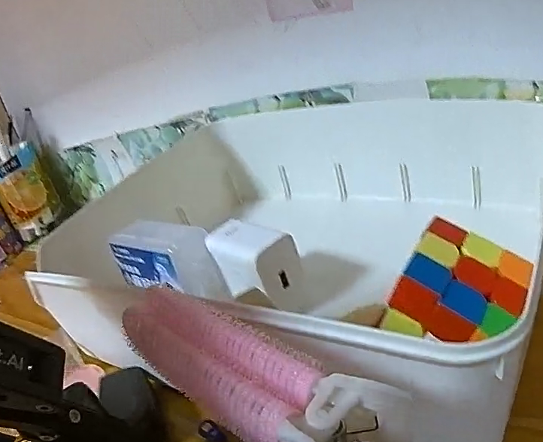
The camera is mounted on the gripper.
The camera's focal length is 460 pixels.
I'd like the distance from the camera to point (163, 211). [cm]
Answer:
That's 40.4 cm.
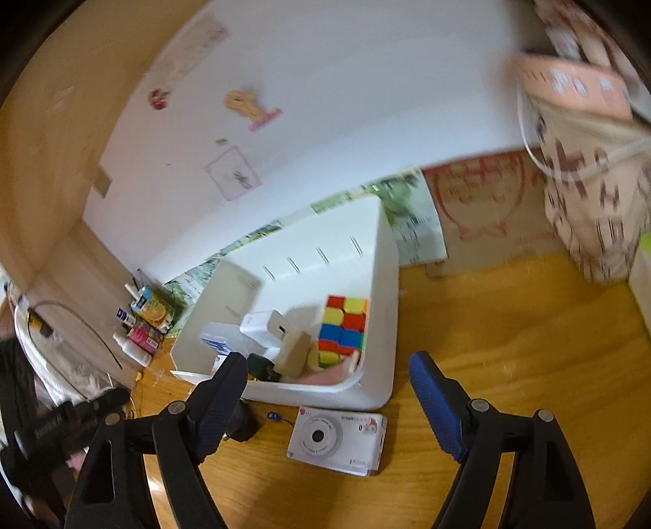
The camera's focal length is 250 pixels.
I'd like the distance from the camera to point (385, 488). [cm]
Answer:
That's 15.7 cm.
